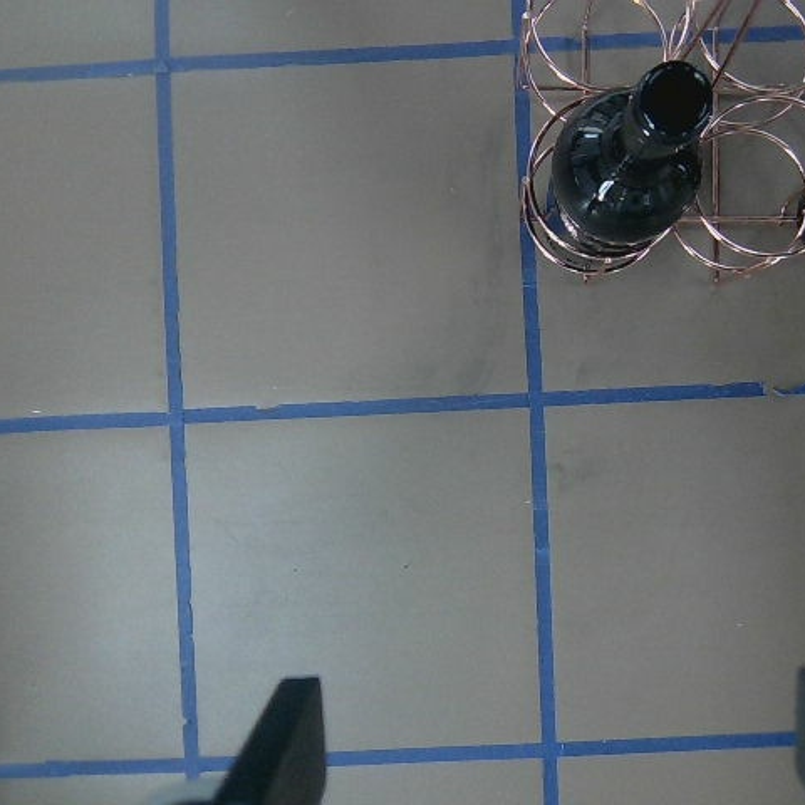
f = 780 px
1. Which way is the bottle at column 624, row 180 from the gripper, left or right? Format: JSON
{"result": "right"}
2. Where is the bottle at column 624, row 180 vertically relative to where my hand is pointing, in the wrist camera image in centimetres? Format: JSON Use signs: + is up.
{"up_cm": 13.8}
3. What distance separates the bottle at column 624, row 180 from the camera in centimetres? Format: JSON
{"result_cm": 33.7}
